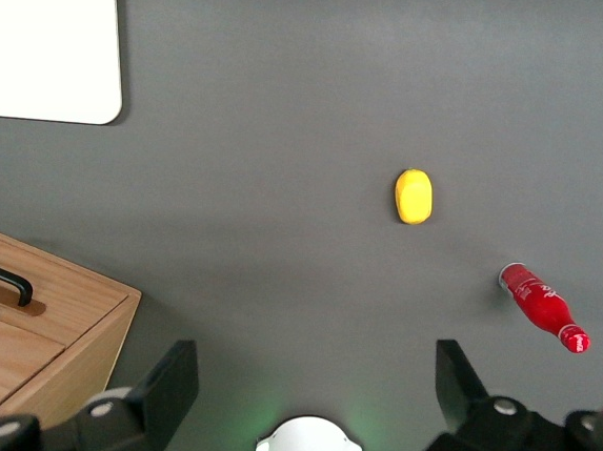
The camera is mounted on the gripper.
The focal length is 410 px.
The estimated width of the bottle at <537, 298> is 5 centimeters.
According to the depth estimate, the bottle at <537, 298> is 54 centimeters from the camera.
